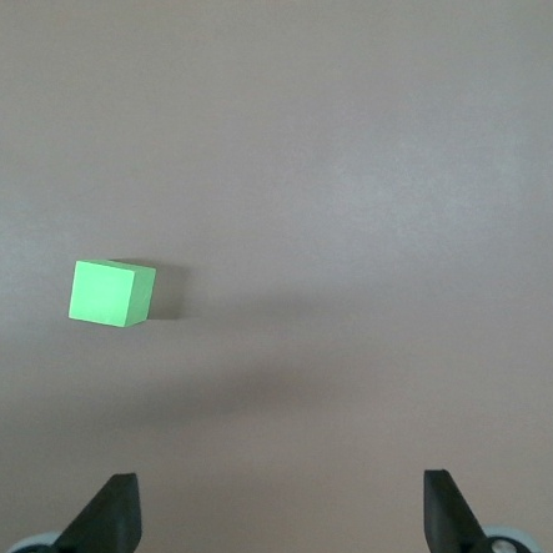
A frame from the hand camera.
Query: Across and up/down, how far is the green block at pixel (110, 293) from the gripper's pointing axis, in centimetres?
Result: 18.7 centimetres to the left, 3.1 centimetres up.
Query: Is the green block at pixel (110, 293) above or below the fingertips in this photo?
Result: Above.
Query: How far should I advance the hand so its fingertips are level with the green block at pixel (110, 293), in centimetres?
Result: About 31.6 centimetres.
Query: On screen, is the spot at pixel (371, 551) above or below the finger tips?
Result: Below.
